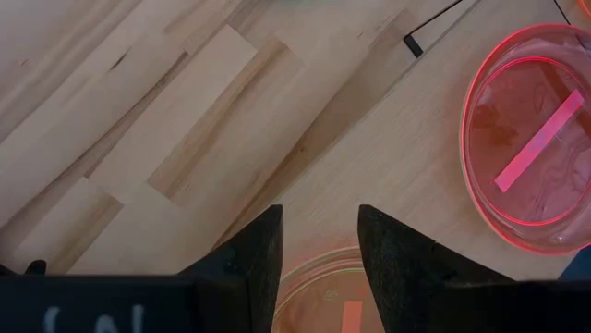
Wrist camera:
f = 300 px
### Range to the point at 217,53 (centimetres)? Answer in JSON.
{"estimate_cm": 30.6}

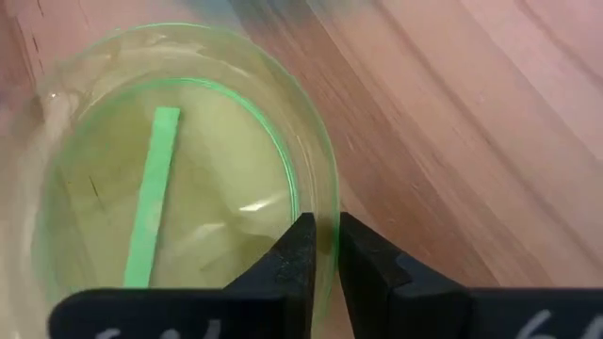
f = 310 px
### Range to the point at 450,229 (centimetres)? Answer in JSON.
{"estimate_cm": 10.3}

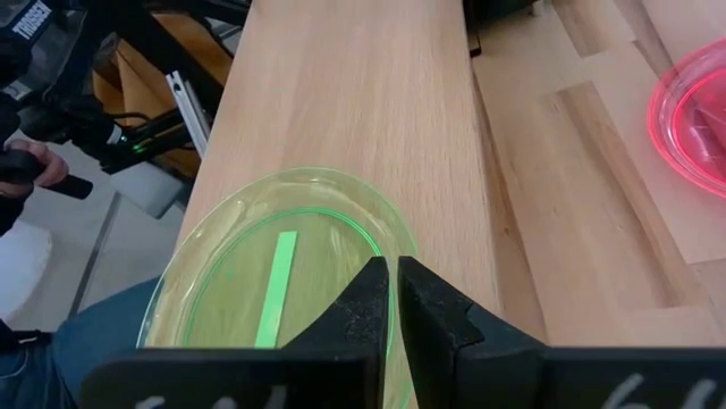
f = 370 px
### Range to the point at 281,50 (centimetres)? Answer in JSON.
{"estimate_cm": 29.5}

